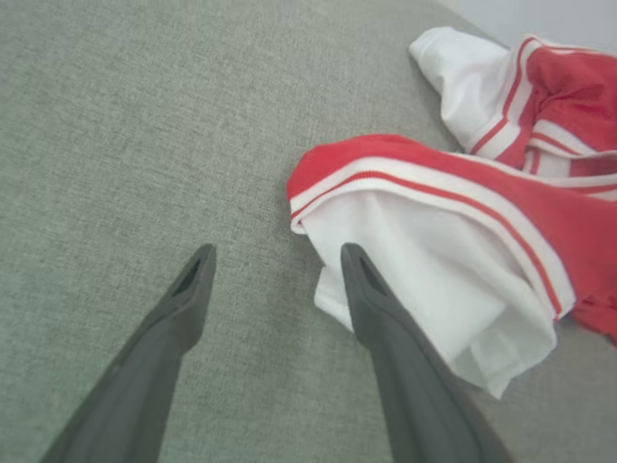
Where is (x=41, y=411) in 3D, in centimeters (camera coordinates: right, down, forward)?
(-9.3, 6.3, 9.2)

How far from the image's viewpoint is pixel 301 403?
0.414 ft

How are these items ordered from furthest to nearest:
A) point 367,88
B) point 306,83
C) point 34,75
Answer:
1. point 367,88
2. point 306,83
3. point 34,75

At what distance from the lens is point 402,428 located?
0.064 metres

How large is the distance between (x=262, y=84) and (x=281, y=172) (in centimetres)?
5.2

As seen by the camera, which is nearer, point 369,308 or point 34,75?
point 369,308

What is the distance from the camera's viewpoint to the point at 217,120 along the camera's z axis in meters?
0.145

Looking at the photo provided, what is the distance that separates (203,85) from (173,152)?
42 mm

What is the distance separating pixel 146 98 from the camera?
13.4cm

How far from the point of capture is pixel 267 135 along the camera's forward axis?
155mm

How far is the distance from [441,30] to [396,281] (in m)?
0.206

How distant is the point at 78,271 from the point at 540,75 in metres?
0.260

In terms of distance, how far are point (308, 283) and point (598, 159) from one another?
0.168 m

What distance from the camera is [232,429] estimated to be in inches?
4.52

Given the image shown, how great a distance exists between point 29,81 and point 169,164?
6.8 centimetres

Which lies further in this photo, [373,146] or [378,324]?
[373,146]

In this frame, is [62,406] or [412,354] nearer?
[412,354]

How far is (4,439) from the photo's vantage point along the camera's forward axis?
8.7 cm

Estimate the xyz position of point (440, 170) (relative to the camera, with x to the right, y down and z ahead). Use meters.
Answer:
(0.052, -0.024, 0.129)

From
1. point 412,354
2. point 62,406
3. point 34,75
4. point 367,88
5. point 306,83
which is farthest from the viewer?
point 367,88

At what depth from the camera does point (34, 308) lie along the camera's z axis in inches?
3.84

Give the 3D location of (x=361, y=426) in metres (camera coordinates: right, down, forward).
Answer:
(0.023, 0.086, 0.134)

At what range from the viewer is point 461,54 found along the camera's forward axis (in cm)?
21.4
